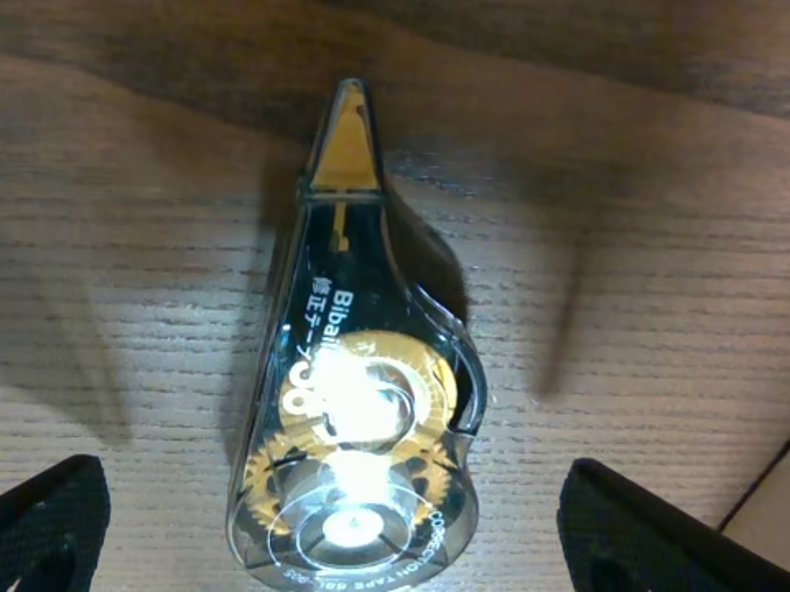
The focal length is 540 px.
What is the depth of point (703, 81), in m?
0.073
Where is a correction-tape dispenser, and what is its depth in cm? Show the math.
Location: (351, 379)
Opposite edges: (265, 325), (481, 367)
Size in the image = √((481 − 265)² + (367 − 325)²) = 220 px
Actual size ≈ 3.4 cm
Distance = focal length × actual size ÷ size in the image = 540 × 3.4 ÷ 220 = 8.3 cm
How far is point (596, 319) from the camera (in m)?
0.094
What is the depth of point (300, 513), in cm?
9.3
